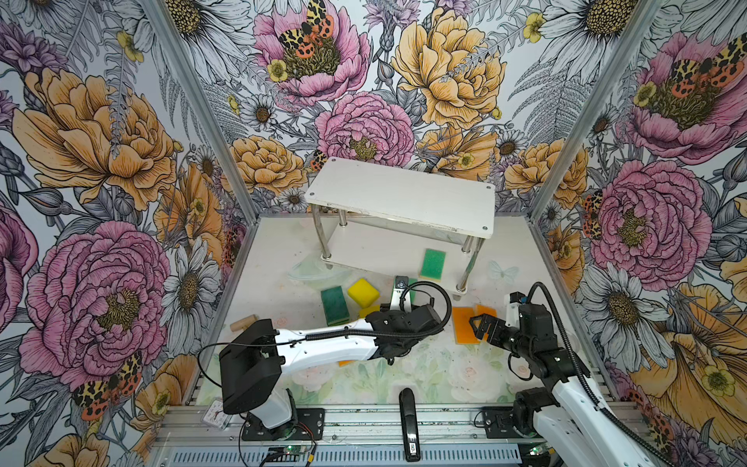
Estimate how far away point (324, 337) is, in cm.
49.3
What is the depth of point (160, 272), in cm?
75.6
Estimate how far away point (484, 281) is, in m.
1.047
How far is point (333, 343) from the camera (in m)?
0.496
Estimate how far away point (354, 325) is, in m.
0.544
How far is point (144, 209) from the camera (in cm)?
70.8
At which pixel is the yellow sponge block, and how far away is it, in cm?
(365, 295), 99.2 cm
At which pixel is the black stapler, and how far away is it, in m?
(407, 397), 0.764 m
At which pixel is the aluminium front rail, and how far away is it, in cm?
(271, 438), 66.3 cm
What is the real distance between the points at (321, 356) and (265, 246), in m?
0.769
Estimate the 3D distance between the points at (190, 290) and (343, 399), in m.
0.551
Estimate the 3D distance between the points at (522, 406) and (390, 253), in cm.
57.2
